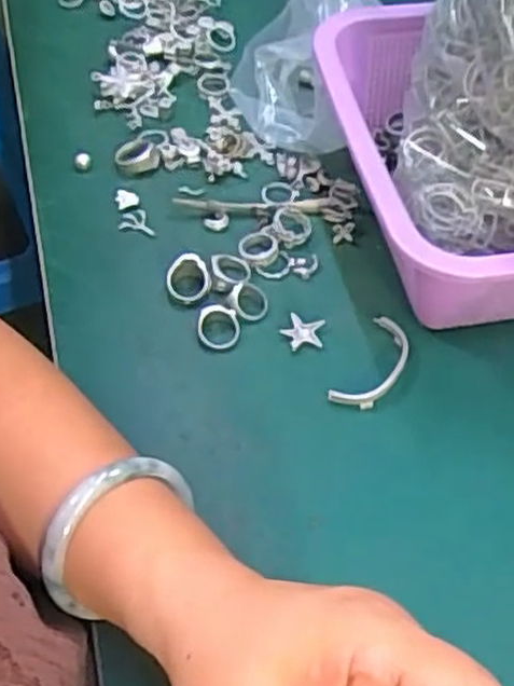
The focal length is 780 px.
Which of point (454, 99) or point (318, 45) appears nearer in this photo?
point (454, 99)

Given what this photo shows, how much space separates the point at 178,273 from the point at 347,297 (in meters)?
0.099

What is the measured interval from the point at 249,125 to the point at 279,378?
0.652ft

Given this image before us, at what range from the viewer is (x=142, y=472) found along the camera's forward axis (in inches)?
11.78

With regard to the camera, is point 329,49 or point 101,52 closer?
point 329,49

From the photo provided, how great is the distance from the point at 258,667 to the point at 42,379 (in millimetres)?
160

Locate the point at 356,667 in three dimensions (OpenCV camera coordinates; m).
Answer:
(0.029, 0.094, 0.216)

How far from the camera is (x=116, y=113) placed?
550 mm

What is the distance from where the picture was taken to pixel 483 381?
0.422 meters

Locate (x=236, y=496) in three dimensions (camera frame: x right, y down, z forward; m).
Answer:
(-0.010, 0.076, 0.381)

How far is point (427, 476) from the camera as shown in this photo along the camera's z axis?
38.9 cm

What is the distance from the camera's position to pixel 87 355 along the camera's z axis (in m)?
0.426

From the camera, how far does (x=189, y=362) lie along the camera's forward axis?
428 millimetres

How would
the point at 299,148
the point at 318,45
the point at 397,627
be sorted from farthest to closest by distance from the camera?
the point at 299,148 → the point at 318,45 → the point at 397,627

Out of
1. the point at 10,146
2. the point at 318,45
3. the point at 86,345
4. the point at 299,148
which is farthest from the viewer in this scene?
the point at 10,146

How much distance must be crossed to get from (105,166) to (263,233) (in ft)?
0.380

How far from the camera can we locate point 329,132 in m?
0.548

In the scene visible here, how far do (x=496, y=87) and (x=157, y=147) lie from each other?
230 mm

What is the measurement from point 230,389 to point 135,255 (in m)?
0.107

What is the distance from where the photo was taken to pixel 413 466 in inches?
15.45

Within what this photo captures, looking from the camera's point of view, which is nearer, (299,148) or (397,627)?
(397,627)

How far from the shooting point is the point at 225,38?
601 millimetres

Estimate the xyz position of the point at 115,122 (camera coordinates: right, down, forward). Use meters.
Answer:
(-0.093, -0.144, 0.547)
